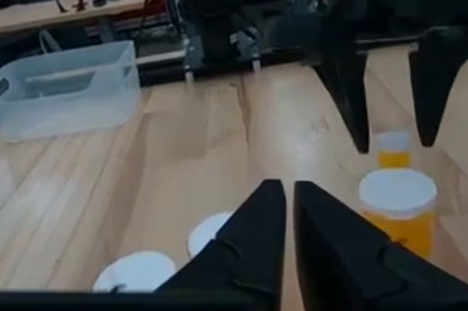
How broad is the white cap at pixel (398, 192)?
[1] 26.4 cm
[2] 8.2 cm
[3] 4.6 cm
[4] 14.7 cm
3
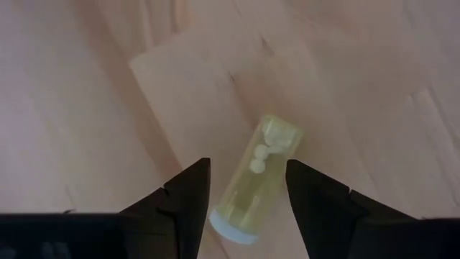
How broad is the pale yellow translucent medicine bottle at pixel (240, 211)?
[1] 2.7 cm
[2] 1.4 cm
1
